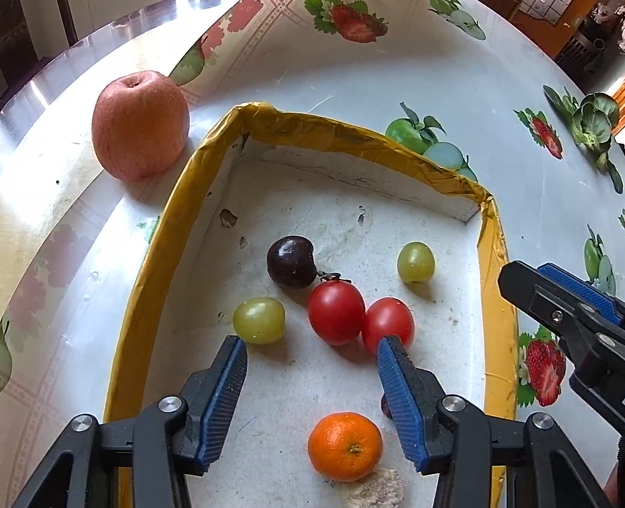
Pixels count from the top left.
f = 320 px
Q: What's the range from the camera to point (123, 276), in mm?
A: Approximately 162 mm.
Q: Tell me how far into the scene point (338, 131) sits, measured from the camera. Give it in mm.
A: Approximately 182 mm.
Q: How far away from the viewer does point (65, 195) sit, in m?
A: Approximately 0.203 m.
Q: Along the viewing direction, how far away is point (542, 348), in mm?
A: Approximately 199 mm.
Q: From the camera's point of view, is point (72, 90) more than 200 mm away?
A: Yes.
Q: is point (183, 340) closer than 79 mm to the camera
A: No.
